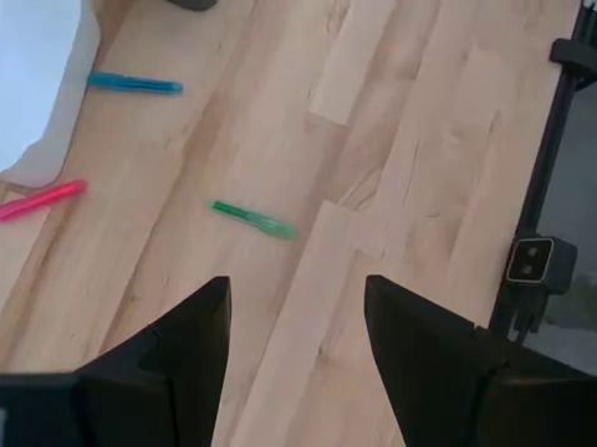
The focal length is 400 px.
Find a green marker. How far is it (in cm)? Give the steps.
Position in the image: (254, 220)
Opposite edges: (209, 202), (295, 235)
Size in pixels = √((295 - 209)² + (235 - 202)²) = 92 px
Physical size ≈ 8.7 cm
Depth = focal length · physical size / size in pixels = 400 · 8.7 / 92 = 37.8 cm
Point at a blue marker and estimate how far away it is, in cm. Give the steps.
Position in the image: (133, 85)
Opposite edges: (88, 78), (182, 90)
Size in pixels = √((182 - 88)² + (90 - 78)²) = 95 px
Physical size ≈ 9.0 cm
Depth = focal length · physical size / size in pixels = 400 · 9.0 / 95 = 37.9 cm
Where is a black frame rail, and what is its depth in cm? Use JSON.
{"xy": [541, 162], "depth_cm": 42.3}
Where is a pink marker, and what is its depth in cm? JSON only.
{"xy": [36, 200], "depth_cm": 36.2}
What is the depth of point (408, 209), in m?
0.402
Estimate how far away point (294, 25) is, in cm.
41.7
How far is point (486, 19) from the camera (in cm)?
44.1
